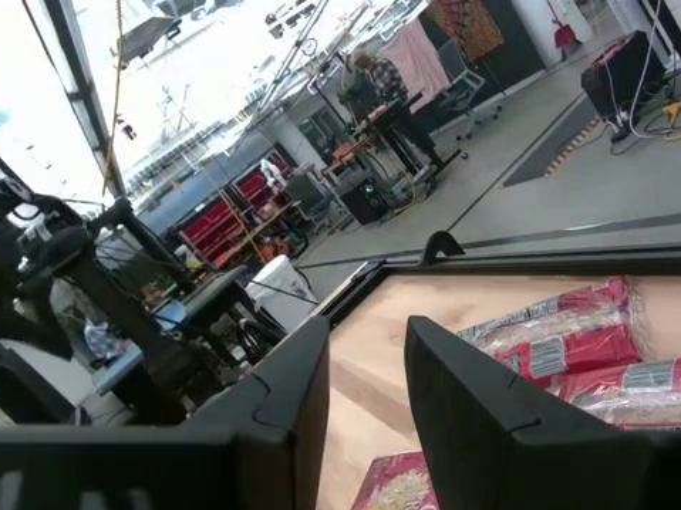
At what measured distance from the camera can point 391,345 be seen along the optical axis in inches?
21.45

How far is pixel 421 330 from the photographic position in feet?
0.31

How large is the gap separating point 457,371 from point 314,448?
0.03 meters

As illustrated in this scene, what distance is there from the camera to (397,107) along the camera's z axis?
145.99 inches

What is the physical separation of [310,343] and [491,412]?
0.118 feet

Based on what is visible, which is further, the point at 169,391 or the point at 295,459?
the point at 169,391

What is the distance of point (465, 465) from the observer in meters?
0.07

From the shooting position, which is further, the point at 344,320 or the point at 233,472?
the point at 344,320

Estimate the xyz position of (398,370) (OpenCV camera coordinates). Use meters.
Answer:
(0.061, 0.122, 0.487)

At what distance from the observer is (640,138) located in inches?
84.89

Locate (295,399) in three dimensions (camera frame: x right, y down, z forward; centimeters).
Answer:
(-0.7, 2.1, 6.5)

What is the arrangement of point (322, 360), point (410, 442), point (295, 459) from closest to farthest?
point (295, 459)
point (322, 360)
point (410, 442)

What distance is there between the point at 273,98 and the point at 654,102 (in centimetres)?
316.8

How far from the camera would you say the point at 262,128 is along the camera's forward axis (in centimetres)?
441.0

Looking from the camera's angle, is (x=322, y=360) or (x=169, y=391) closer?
(x=322, y=360)

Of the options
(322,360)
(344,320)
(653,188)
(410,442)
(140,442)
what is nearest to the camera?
(140,442)

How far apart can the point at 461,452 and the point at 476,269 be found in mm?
511

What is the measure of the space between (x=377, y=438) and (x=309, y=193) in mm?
3911

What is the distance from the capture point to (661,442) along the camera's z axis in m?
0.04

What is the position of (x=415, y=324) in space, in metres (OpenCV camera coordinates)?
(0.016, 0.015, 0.098)

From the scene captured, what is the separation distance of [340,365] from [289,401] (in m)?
0.54

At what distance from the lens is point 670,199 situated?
5.325ft

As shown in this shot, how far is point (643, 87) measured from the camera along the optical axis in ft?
7.63
